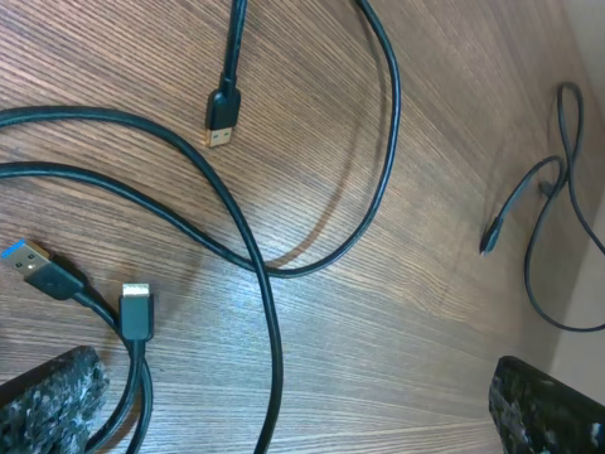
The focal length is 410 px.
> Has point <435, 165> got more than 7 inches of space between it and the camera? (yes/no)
yes
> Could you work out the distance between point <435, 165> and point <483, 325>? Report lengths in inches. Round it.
around 9 inches
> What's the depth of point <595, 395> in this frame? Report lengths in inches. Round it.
around 27 inches
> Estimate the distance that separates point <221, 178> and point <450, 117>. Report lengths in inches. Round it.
around 9 inches
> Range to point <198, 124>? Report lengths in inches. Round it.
around 8 inches
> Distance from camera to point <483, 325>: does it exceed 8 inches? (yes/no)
yes
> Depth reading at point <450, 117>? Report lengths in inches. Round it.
around 14 inches
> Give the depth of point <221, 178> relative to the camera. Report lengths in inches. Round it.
around 9 inches
